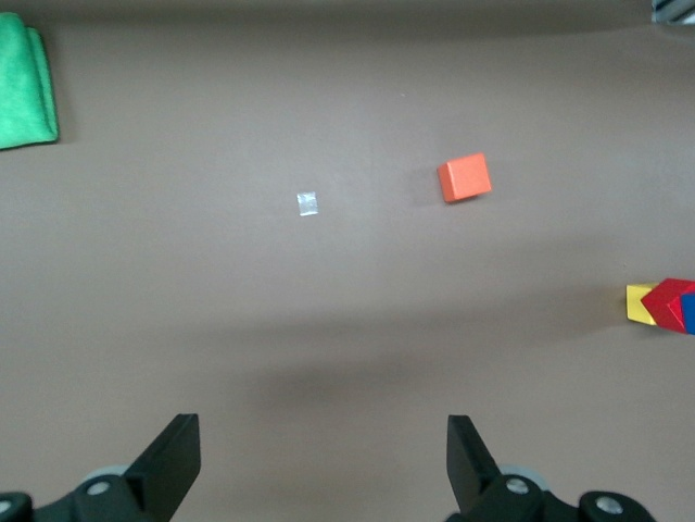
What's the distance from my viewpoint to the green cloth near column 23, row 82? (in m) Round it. It's roughly 0.54m from the lens.
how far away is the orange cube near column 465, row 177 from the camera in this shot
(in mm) 536mm from the camera.
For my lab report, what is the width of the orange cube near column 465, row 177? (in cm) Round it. I'd estimate 6cm.
